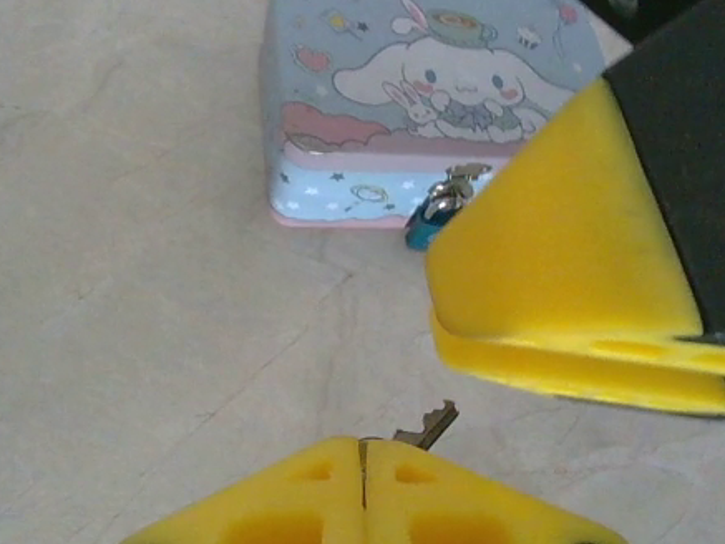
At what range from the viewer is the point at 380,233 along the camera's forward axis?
0.350 meters

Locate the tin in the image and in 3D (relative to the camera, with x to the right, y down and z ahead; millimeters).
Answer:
(387,80), at (11, -88, 295)

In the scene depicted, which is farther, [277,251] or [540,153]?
[277,251]

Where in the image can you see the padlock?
(428, 224)

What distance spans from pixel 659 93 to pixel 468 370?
7.8cm

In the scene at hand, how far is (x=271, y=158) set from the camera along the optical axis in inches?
12.40

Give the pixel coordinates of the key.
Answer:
(432, 422)

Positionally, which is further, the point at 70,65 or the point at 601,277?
the point at 70,65

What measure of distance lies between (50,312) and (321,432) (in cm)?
13.3

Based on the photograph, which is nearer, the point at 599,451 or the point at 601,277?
the point at 601,277

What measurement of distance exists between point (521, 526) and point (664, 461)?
31.0 cm

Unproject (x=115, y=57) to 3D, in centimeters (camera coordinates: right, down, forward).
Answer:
(-13.7, -11.9, 35.3)

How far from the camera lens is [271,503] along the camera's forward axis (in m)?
0.074

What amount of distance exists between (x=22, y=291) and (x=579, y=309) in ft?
0.907

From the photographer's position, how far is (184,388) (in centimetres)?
29.3

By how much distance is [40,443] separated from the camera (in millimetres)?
270

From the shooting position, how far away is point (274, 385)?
0.303 m

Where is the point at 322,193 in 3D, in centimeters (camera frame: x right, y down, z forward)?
(-1.9, -3.7, 30.7)

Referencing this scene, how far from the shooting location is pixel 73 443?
273mm

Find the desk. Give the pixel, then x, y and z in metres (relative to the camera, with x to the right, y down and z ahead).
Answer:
(40,247), at (-0.150, -0.011, 0.302)

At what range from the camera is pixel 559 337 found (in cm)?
8.7
